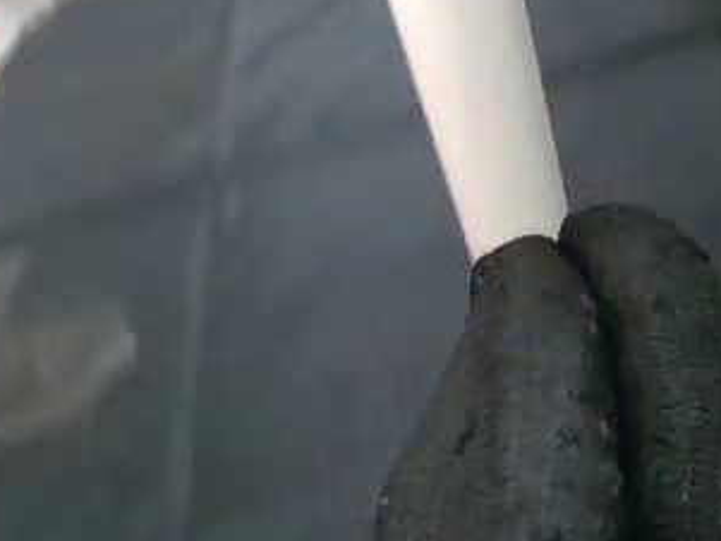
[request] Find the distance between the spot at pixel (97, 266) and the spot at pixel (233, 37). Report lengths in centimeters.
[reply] 20.2cm
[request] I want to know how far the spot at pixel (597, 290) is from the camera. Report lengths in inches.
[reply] 3.0in
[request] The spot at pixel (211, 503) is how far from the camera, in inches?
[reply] 10.4in
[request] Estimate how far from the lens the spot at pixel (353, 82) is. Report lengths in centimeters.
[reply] 44.7cm
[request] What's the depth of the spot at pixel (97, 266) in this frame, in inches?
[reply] 15.0in
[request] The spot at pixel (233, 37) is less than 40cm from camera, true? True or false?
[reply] false
